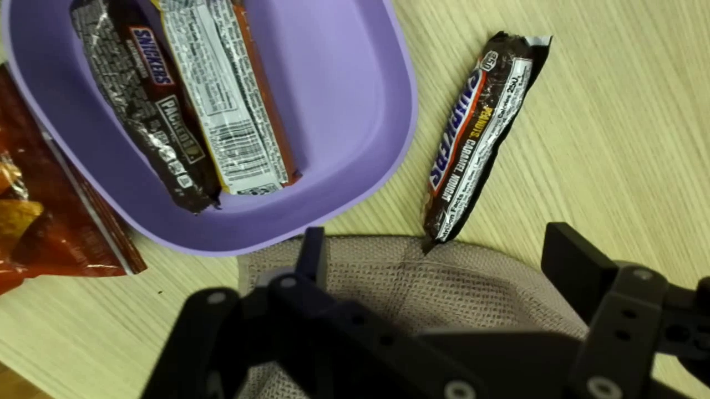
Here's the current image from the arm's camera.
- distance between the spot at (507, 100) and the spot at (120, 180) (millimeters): 224
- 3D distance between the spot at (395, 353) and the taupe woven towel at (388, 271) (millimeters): 210
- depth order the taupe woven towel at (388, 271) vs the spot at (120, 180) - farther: taupe woven towel at (388, 271)
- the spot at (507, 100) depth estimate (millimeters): 225
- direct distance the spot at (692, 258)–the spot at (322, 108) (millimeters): 297
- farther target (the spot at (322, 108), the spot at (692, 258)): spot at (692, 258)
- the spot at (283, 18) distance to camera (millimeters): 222
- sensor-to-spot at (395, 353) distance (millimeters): 78
